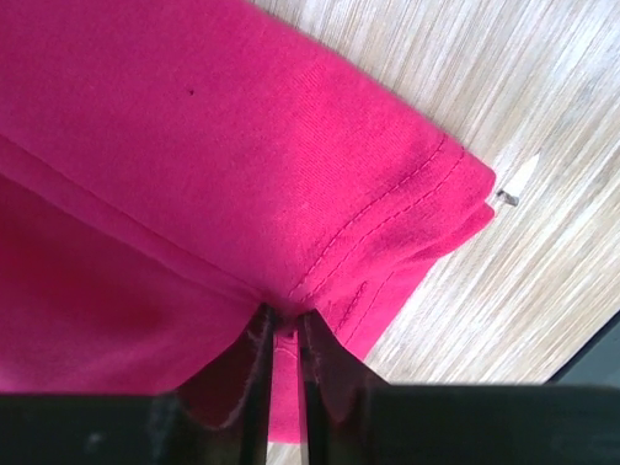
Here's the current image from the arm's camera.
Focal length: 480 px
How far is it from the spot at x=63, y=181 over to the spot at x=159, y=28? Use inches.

1.6 inches

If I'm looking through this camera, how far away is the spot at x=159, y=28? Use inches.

3.7 inches

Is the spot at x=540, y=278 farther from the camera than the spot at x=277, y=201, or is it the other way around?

the spot at x=540, y=278

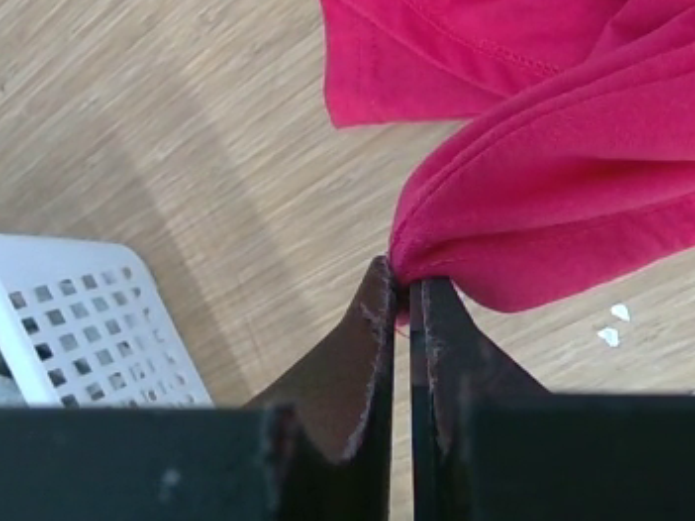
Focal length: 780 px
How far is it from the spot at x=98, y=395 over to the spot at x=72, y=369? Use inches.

0.6 inches

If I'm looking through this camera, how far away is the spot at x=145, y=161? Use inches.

14.6 inches

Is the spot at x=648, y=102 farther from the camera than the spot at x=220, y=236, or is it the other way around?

the spot at x=220, y=236

